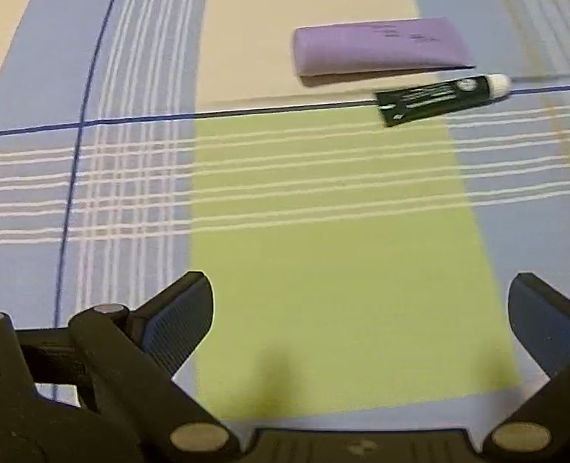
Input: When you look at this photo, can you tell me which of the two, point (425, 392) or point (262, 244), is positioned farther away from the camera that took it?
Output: Point (262, 244) is more distant.
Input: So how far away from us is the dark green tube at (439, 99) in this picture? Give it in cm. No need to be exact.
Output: I'd say 30 centimetres.
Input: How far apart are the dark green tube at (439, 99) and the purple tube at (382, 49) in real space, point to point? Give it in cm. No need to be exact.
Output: Roughly 4 centimetres.
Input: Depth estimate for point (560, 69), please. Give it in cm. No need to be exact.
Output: 32 centimetres.
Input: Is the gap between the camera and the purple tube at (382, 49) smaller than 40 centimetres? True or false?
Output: True.
